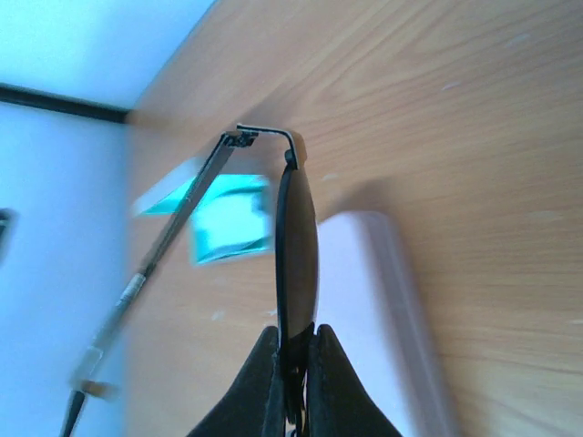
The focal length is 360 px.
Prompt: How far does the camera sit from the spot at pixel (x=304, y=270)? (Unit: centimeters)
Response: The depth is 9.2 cm.

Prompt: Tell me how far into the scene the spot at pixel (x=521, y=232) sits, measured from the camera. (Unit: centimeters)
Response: 16.6 cm or so.

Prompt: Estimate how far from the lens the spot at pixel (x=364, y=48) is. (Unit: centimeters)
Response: Estimated at 25.0 cm.

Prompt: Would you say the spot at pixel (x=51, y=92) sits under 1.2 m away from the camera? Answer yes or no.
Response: yes

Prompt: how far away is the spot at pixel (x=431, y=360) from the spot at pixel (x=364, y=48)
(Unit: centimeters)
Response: I get 20.7 cm.

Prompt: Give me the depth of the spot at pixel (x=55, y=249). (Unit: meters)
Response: Around 0.724 m.

